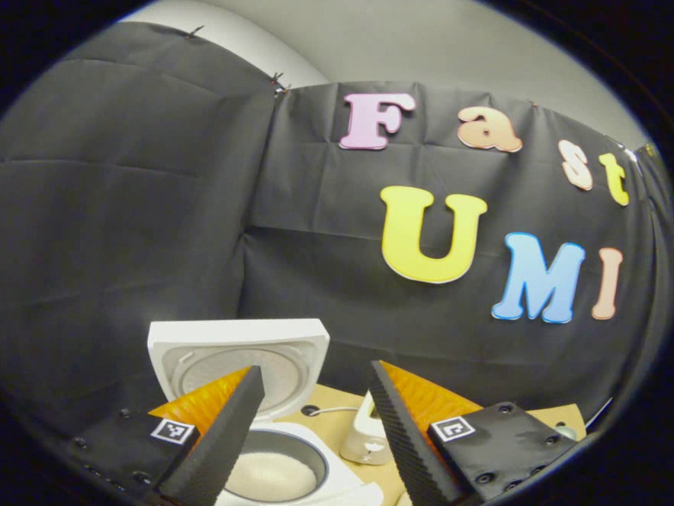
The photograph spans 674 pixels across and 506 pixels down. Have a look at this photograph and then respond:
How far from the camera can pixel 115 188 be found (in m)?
0.43

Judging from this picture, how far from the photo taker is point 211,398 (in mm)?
90

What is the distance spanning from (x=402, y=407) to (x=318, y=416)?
2.225 ft

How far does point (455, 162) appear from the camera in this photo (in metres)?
0.72

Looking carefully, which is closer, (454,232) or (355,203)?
(454,232)

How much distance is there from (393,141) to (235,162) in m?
0.59

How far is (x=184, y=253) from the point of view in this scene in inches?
26.83

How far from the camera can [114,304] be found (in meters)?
0.46

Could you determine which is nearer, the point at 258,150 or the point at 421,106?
the point at 421,106

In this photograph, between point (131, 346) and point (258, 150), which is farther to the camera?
point (258, 150)

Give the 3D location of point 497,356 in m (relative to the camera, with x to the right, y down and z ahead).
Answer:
(0.566, 0.389, 0.632)

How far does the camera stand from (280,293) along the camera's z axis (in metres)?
0.88

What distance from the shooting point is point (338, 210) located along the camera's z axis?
32.75 inches

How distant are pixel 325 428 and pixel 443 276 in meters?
0.63

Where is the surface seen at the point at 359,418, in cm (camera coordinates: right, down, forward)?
(5.9, 39.7, 40.4)

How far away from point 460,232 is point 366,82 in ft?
2.67

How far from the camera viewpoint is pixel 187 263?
2.281ft
